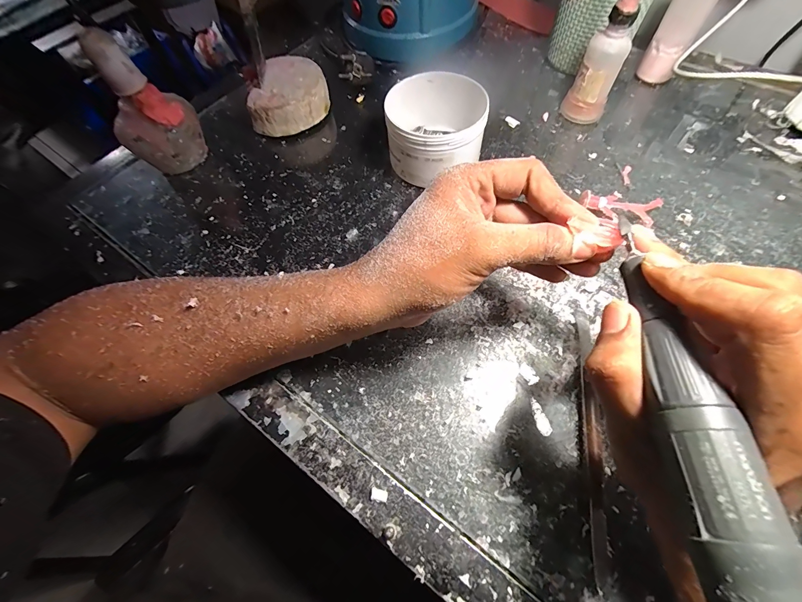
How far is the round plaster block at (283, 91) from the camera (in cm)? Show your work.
Endpoints: (246, 99), (330, 99)
True size ≈ 9.5 cm
Size in pixels = 330 − 246 = 84 px
Focal length ≈ 340 px
Depth = focal length × true size / size in pixels = 340 × 9.5 / 84 = 38.5 cm
